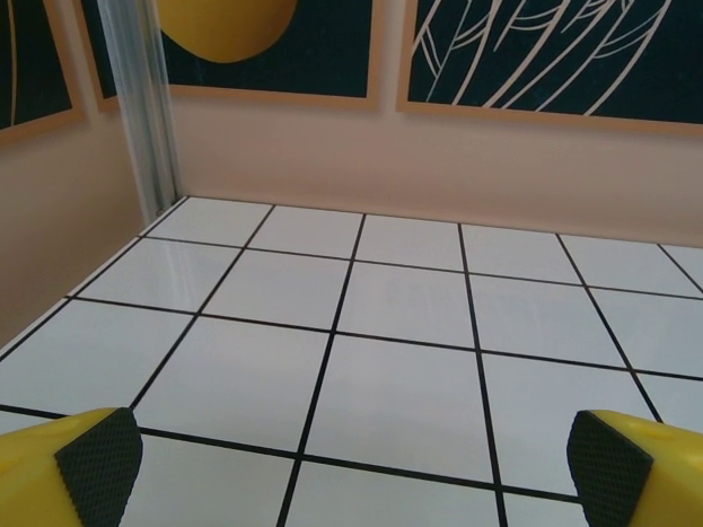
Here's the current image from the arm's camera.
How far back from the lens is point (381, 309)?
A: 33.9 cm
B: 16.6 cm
A: 33.9 cm
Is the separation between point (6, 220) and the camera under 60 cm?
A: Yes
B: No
A: Yes
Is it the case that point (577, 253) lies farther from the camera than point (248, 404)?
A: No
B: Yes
B: Yes
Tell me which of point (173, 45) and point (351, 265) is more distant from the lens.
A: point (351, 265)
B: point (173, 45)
B: point (173, 45)
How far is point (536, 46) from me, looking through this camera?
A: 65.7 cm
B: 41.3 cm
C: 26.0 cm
B: 41.3 cm
